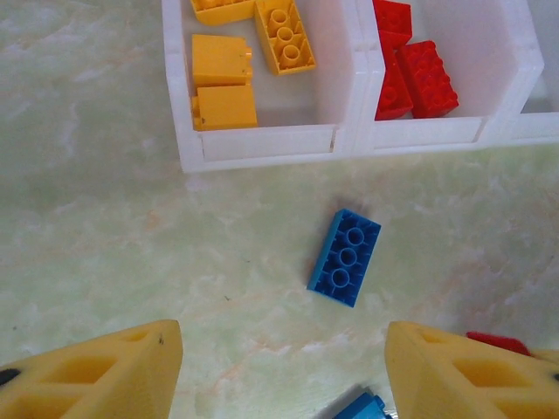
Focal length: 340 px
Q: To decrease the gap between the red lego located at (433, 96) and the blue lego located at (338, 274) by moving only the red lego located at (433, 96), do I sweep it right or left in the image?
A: left
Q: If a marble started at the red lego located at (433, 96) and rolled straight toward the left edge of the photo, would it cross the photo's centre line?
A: yes
